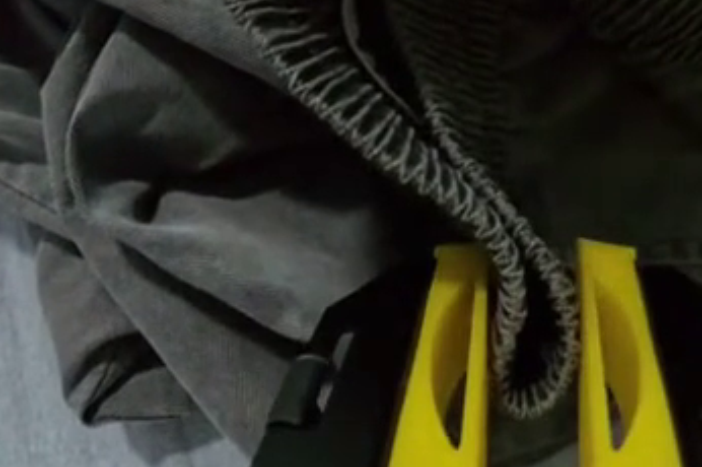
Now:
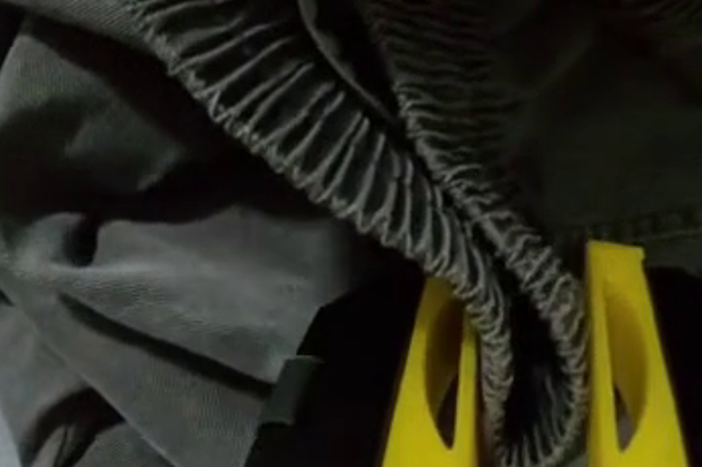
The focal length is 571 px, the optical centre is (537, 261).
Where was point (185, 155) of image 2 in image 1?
[242, 145]
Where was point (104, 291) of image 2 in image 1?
[158, 243]
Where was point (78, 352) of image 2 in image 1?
[130, 296]
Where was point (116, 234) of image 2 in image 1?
[175, 201]
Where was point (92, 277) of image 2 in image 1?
[150, 231]
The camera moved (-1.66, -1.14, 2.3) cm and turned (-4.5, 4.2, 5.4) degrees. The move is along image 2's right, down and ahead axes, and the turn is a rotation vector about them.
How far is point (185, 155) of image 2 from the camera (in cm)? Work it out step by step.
Same point in image 1: (242, 145)
Lens distortion: too large to triangulate
Depth ≈ 12.3 cm
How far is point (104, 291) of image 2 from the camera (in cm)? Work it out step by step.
Same point in image 1: (158, 243)
Lens distortion: too large to triangulate
Depth ≈ 10.3 cm
